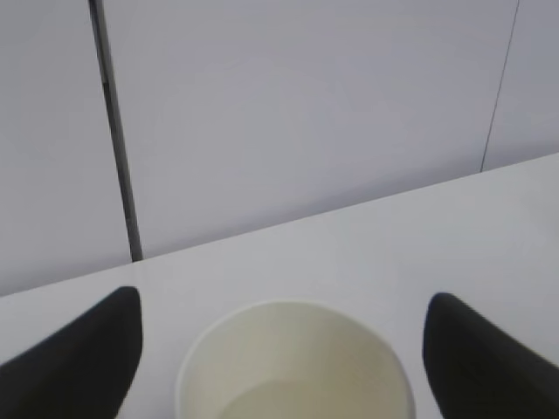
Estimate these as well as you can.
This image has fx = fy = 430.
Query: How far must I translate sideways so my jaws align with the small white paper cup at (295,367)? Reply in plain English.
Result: Measured left/right from the fingertips, the small white paper cup at (295,367) sits 0.4 centimeters right.
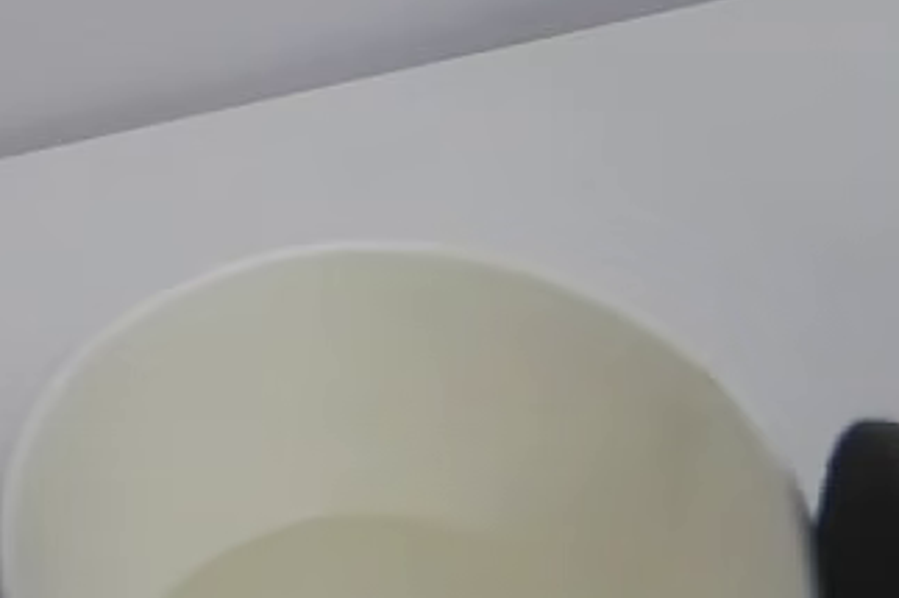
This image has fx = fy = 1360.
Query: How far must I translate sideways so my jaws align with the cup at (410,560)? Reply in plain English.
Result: Measured left/right from the fingertips, the cup at (410,560) sits 0.5 centimeters right.
